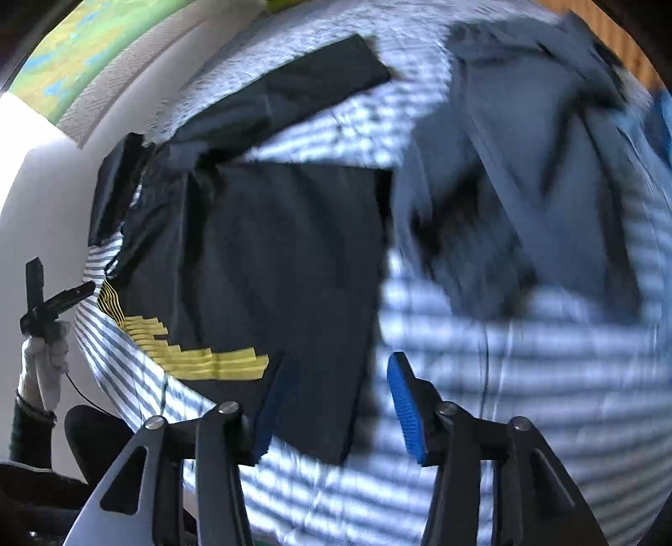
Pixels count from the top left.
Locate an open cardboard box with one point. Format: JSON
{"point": null}
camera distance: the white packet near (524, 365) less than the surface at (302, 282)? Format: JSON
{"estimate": null}
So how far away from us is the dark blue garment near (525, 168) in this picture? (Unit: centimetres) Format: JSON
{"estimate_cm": 9.2}
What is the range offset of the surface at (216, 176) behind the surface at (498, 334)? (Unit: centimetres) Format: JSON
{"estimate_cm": 13.8}
